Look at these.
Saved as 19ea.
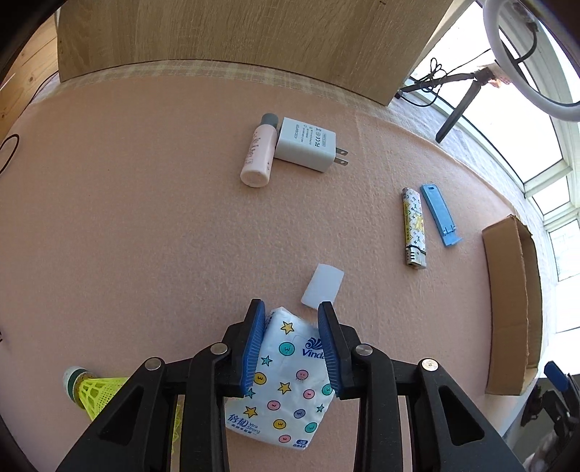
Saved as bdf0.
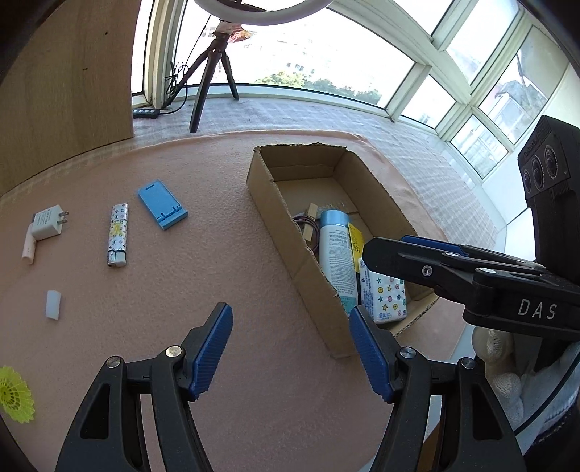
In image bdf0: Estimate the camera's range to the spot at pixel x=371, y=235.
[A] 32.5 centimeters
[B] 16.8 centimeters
A
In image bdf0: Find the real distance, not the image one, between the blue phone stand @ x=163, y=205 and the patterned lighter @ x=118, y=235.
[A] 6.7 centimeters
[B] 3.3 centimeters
A
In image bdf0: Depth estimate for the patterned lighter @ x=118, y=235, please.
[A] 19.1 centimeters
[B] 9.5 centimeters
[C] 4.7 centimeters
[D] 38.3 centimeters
A
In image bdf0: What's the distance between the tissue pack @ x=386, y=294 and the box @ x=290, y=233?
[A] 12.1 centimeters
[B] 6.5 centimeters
A
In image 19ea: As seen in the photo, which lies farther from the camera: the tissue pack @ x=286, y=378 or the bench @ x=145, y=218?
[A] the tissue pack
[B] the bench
B
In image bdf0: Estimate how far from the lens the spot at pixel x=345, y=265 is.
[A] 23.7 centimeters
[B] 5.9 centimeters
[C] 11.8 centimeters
A
